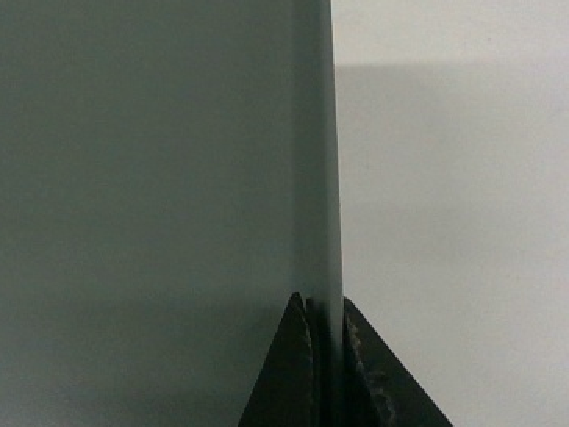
<question>What depth does the camera see point (x=427, y=107) at?</question>
<answer>24 cm</answer>
<question>which one closer to camera, point (x=42, y=246) or point (x=496, y=82)?</question>
<answer>point (x=42, y=246)</answer>
<question>Identify whichever of point (x=515, y=263) and point (x=307, y=337) lies farther from the camera.</question>
<answer>point (x=515, y=263)</answer>
<question>I want the one farther from the camera, point (x=155, y=305) or point (x=118, y=8).</question>
<answer>point (x=118, y=8)</answer>
<question>I need the actual distance from point (x=427, y=107) to point (x=42, y=246), not the on-screen one.</question>
<answer>16 cm</answer>
<question>how far away is point (x=155, y=305) from point (x=307, y=337)</question>
<answer>3 cm</answer>
